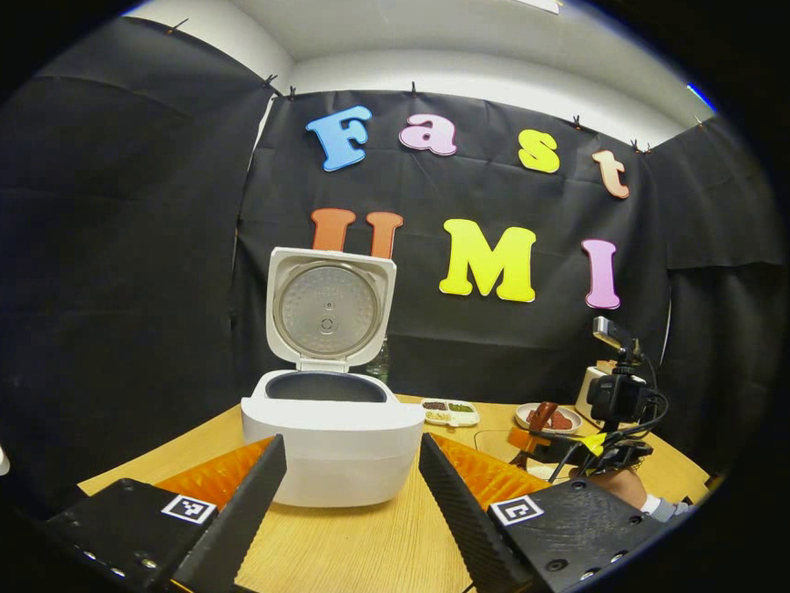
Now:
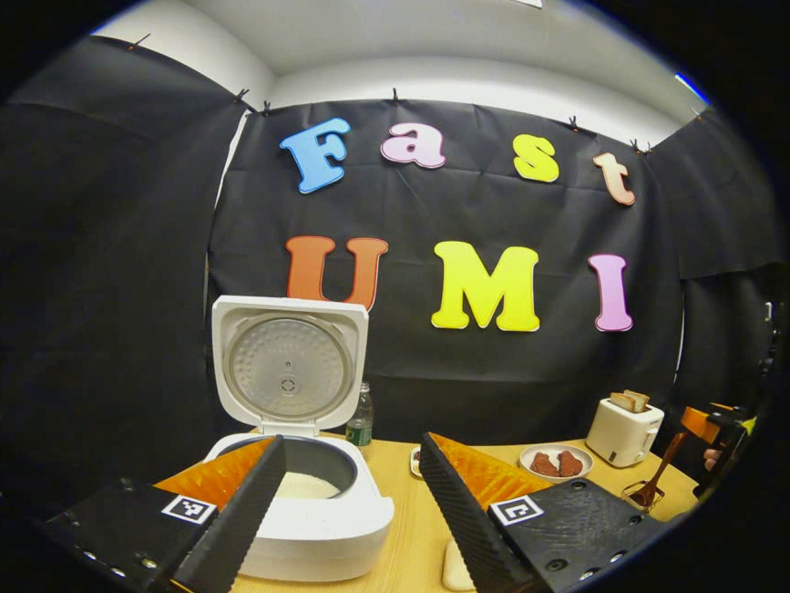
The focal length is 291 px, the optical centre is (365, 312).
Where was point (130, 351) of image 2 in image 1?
[162, 308]
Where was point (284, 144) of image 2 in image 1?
[310, 127]
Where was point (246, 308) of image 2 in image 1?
[299, 256]
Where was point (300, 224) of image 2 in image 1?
[324, 198]
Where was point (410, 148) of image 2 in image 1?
[425, 136]
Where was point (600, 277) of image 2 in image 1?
[592, 260]
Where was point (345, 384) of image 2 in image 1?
[373, 326]
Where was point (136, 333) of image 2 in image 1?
[168, 291]
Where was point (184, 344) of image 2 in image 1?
[212, 304]
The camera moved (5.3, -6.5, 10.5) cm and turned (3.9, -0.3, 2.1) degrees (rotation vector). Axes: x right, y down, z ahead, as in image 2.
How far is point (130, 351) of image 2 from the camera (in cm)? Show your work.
Match in image 1: (162, 308)
Lens distortion: too large to triangulate
Estimated depth ≈ 59.5 cm
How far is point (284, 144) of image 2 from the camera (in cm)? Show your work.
Match in image 1: (310, 127)
Lens distortion: too large to triangulate
Estimated depth ≈ 88.6 cm
